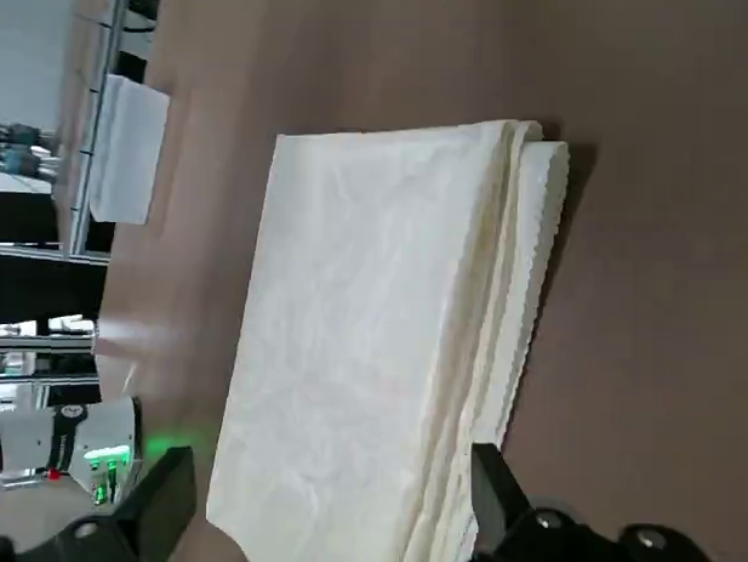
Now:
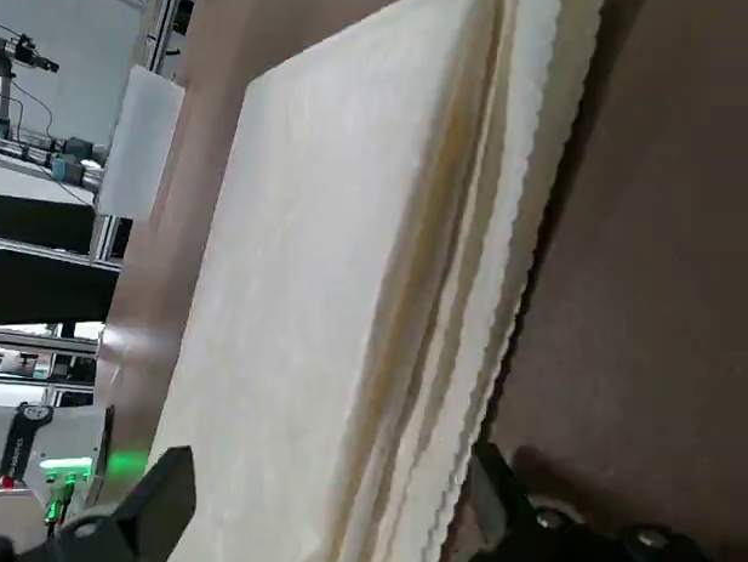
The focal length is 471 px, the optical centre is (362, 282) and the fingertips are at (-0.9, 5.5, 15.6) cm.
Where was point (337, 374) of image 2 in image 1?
[410, 377]
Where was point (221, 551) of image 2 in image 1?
[319, 498]
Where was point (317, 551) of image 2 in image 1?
[412, 484]
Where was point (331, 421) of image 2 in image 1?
[410, 407]
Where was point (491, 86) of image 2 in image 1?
[505, 208]
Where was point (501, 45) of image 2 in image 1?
[510, 183]
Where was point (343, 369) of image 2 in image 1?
[415, 374]
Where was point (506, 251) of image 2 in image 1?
[523, 298]
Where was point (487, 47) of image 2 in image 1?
[502, 183]
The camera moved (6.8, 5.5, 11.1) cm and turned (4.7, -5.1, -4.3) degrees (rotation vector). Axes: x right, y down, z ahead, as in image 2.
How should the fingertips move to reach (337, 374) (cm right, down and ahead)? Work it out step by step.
In image 1: (410, 377)
Lens distortion: small
Corrected for the turn = (410, 377) rotated by (-4.7, 5.1, 4.3) degrees = (445, 425)
Shift in x = 445 − 337 = 108 px
Pixels from centre = 445 − 362 = 83 px
Depth = (focal length × move right − pixels from centre × move ahead) ÷ shift = (471 × 6.8 − 83 × 11.1) ÷ 108 = (3202.8 − 921.3) ÷ 108 = 2281.5 ÷ 108 = 21.1 cm
Right of the camera = (x − centre x) × depth ÷ focal length = (337 − 362) × 21.1 ÷ 471 = -1.1 cm
Down from the camera = (y − centre y) × depth ÷ focal length = (374 − 282) × 21.1 ÷ 471 = 4.1 cm
Offset = (right, down, depth) − fingertips = (-1.1, 4.1, 21.1) − (-0.9, 5.5, 15.6) = (-0.2, -1.4, 5.5) cm
Between the fingers? no
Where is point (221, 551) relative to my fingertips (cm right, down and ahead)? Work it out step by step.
In image 1: (319, 498)
Lens distortion: small
Corrected for the turn = (319, 498) rotated by (-4.7, 5.1, 4.3) degrees = (342, 543)
Shift in x = 342 − 221 = 121 px
Pixels from centre = 342 − 362 = -20 px
Depth = (focal length × move right − pixels from centre × move ahead) ÷ shift = (471 × 6.8 − (-20) × 11.1) ÷ 121 = (3202.8 − (-222)) ÷ 121 = 3424.8 ÷ 121 = 28.3 cm
Right of the camera ≈ -8.6 cm
Down from the camera ≈ 16.3 cm
Offset = (right, down, depth) − fingertips = (-8.6, 16.3, 28.3) − (-0.9, 5.5, 15.6) = (-7.7, 10.8, 12.7) cm
Between the fingers? no
